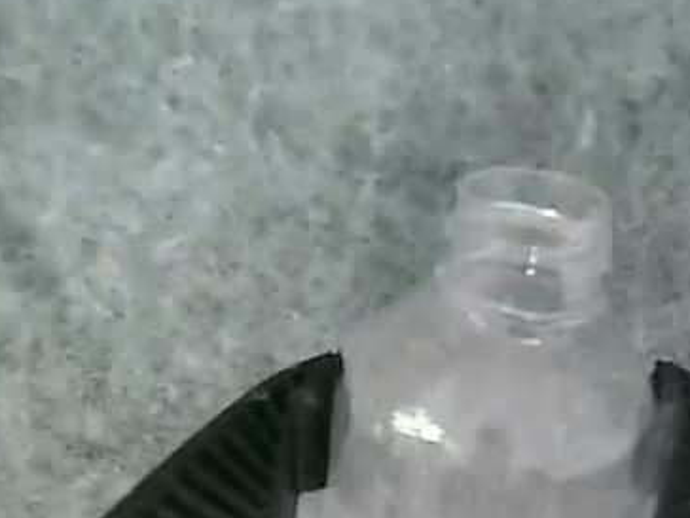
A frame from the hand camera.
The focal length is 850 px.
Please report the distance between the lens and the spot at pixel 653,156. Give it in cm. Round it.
12 cm.
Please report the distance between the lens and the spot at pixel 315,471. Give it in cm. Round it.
11 cm.
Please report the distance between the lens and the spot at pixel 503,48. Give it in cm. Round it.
11 cm.
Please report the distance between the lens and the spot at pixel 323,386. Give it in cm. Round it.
12 cm.
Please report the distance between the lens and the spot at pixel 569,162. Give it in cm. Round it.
12 cm.
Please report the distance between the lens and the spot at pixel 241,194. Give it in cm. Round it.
13 cm.
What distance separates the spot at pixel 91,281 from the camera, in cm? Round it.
13 cm.
